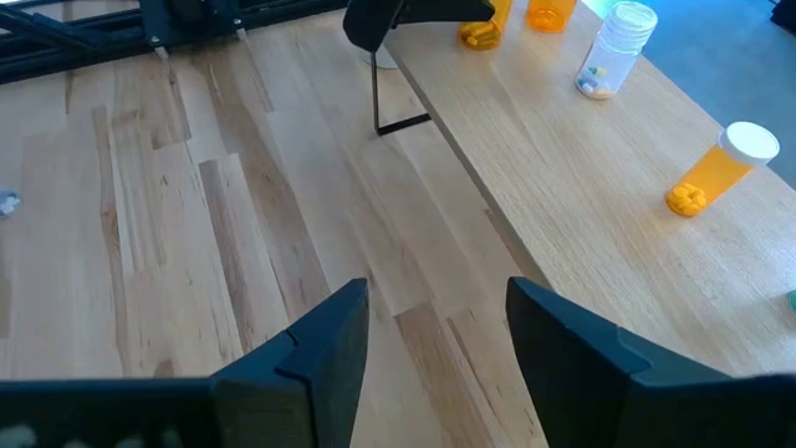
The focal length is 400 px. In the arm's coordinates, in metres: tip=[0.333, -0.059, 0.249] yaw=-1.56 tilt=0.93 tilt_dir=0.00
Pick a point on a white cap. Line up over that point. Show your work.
White cap: pixel (750, 143)
Spot straight below the gripper: (412, 421)
Error right in the image: about 0.173 m
Error up in the image: about 0.108 m
Image right, in the arm's axes = (cos(yaw), sin(yaw)) = (cos(-1.56), sin(-1.56)) = (0.011, -1.000)
Image up, in the arm's axes = (-sin(yaw), cos(yaw)) = (1.000, 0.011)
Move = error right * image right + error up * image up = 0.173 * (0.011, -1.000) + 0.108 * (1.000, 0.011) = (0.110, -0.172) m
New position = tip + move = (0.333, -0.059) + (0.110, -0.172) = (0.443, -0.231) m
Distance to move = sqrt(0.110^2 + (-0.172)^2) = 0.204 m
Already lined up (within 0.02 m)? 0.204 >= 0.02, so no
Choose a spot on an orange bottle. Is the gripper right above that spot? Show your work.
Orange bottle: pixel (540, 20)
Spot straight below the gripper: (412, 421)
Error right in the image: about 0.109 m
Error up in the image: about 0.298 m
Image right, in the arm's axes = (cos(yaw), sin(yaw)) = (cos(-1.56), sin(-1.56)) = (0.011, -1.000)
Image up, in the arm's axes = (-sin(yaw), cos(yaw)) = (1.000, 0.011)
Move = error right * image right + error up * image up = 0.109 * (0.011, -1.000) + 0.298 * (1.000, 0.011) = (0.299, -0.106) m
New position = tip + move = (0.333, -0.059) + (0.299, -0.106) = (0.632, -0.165) m
Distance to move = sqrt(0.299^2 + (-0.106)^2) = 0.317 m
Lined up (within 0.02 m)? 0.317 >= 0.02, so no
